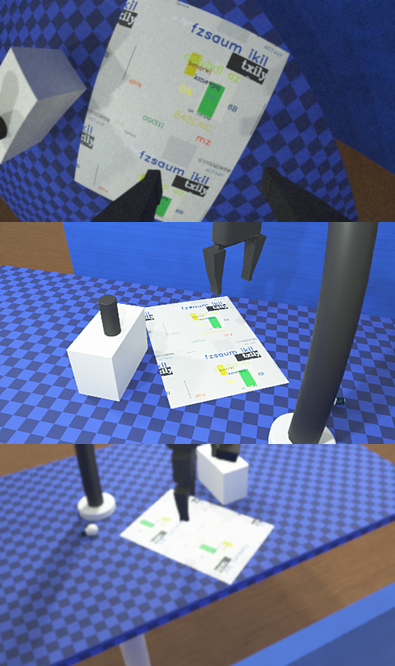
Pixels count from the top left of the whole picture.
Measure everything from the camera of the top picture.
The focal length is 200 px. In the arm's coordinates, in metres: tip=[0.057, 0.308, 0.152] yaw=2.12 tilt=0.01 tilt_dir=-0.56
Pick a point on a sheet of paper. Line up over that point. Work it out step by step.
Sheet of paper: at (175, 105)
Spot straight below the gripper: (207, 133)
Gap right in the picture ≈ -0.038 m
Gap up in the picture ≈ 0.036 m
Picture right, in the arm's axes = (cos(yaw), sin(yaw)) = (cos(2.12), sin(2.12)) = (-0.522, 0.853)
Picture up, in the arm's axes = (-sin(yaw), cos(yaw)) = (-0.853, -0.522)
Move = gap right × picture right + gap up × picture up = -0.038 × (-0.522, 0.853) + 0.036 × (-0.853, -0.522) = (-0.011, -0.051) m
Target = tip + move = (0.057, 0.308) + (-0.011, -0.051) = (0.046, 0.257) m
Length of the move = √((-0.011)² + (-0.051)²) = 0.052 m
Lined up before moving (within 0.02 m)? 0.052 ≥ 0.02, so no
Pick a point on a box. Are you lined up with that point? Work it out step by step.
Box: at (34, 96)
Spot straight below the gripper: (207, 133)
Gap right in the picture ≈ -0.160 m
Gap up in the picture ≈ 0.064 m
Picture right, in the arm's axes = (cos(yaw), sin(yaw)) = (cos(2.12), sin(2.12)) = (-0.522, 0.853)
Picture up, in the arm's axes = (-sin(yaw), cos(yaw)) = (-0.853, -0.522)
Move = gap right × picture right + gap up × picture up = -0.160 × (-0.522, 0.853) + 0.064 × (-0.853, -0.522) = (0.029, -0.170) m
Target = tip + move = (0.057, 0.308) + (0.029, -0.170) = (0.086, 0.138) m
Length of the move = √(0.029² + (-0.170)²) = 0.172 m
Lined up (within 0.02 m)? 0.172 ≥ 0.02, so no
